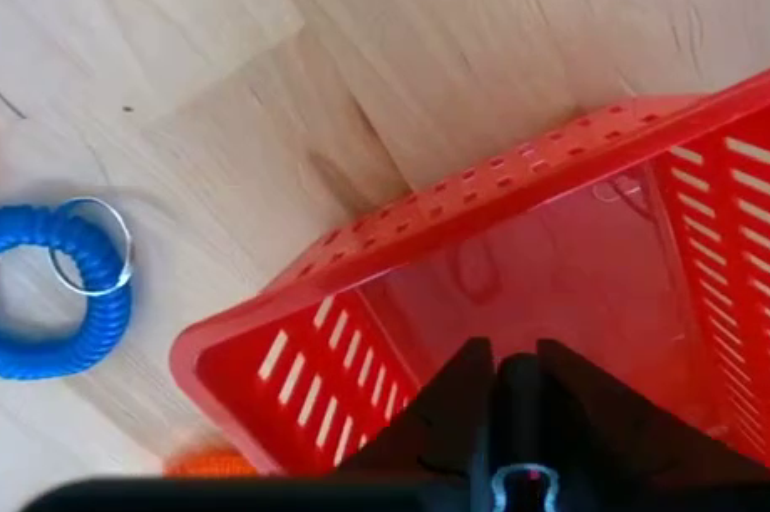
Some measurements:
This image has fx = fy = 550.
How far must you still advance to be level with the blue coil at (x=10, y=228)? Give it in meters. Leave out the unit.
0.03
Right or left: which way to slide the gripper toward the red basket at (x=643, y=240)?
right
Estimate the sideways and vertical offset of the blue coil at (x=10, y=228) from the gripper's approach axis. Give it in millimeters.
118 left, 20 up
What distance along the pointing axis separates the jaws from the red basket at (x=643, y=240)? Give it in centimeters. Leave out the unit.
5
